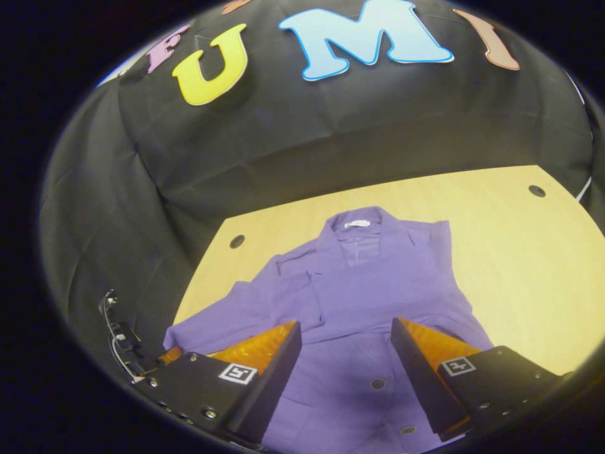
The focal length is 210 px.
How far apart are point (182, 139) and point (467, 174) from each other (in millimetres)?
876

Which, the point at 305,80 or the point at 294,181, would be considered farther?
the point at 294,181

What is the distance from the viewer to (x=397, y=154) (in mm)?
449

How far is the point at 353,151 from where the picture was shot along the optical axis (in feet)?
1.556

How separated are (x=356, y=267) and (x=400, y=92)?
0.441m

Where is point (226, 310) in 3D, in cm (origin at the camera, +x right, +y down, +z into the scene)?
(-17.1, 19.7, 37.9)

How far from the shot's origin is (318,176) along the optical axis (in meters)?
0.559

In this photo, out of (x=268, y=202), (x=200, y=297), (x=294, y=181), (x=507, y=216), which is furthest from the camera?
(x=268, y=202)

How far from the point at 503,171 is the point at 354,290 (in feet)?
1.917

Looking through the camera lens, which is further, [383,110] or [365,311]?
[383,110]

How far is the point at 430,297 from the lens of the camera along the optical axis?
0.721 ft

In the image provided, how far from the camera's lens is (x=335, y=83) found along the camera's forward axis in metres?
0.342

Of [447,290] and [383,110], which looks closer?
[447,290]

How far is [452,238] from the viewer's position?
30.2 cm

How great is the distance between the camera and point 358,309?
258 millimetres

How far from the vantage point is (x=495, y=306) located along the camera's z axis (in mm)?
171

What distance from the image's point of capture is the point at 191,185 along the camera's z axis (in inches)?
25.97

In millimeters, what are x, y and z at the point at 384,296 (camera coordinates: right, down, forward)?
(114, 112, 254)

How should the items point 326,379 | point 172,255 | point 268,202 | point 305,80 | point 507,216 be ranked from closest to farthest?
point 326,379
point 507,216
point 305,80
point 268,202
point 172,255

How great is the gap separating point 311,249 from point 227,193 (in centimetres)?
42.4

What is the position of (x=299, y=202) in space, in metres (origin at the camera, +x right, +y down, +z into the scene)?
(-0.012, -0.086, 0.632)

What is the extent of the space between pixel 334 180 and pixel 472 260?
1.397ft

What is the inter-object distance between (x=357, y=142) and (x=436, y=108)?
0.754 ft
